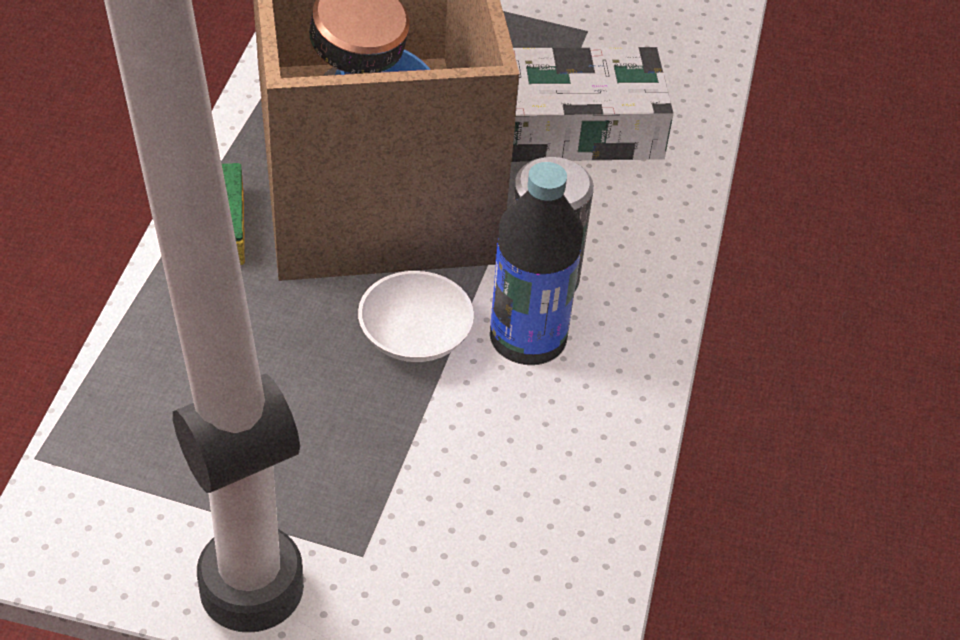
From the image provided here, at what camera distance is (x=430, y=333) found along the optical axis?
1.340 m

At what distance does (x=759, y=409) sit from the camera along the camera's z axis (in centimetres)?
225.1

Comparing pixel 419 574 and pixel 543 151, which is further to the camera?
pixel 543 151

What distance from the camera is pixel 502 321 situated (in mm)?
1304

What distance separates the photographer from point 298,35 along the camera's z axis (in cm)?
153.7

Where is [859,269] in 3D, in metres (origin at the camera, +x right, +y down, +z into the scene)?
(0.597, -0.079, 2.450)

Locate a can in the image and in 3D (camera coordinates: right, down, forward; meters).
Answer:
(359,34), at (-0.103, -0.245, 1.338)

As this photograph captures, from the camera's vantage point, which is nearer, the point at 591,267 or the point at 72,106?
the point at 591,267

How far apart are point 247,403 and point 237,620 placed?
0.219 metres

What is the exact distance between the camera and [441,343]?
4.372ft

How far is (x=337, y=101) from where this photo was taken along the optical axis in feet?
4.041

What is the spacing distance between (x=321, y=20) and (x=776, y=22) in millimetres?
1691

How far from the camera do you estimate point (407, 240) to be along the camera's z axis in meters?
1.362

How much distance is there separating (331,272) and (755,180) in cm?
134.5

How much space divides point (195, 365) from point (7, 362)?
1.365m

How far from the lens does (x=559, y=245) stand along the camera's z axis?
4.031ft

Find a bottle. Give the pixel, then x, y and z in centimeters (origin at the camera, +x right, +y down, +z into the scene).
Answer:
[536,270], at (4.5, -3.9, 124.0)

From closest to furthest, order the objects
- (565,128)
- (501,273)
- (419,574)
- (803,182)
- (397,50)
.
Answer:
1. (419,574)
2. (501,273)
3. (397,50)
4. (565,128)
5. (803,182)

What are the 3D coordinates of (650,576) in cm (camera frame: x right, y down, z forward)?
(13.1, 19.7, 119.5)
